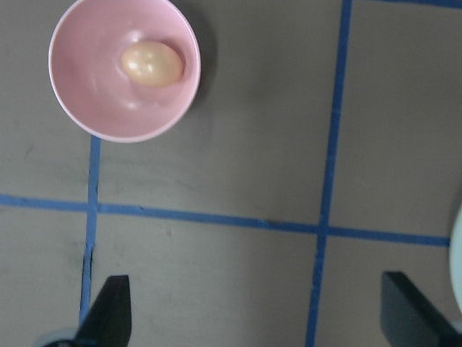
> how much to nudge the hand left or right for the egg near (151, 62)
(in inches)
3.0 inches left
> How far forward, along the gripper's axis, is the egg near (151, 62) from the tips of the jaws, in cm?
Around 22.8 centimeters
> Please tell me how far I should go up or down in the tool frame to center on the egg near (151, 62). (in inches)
3.9 inches up
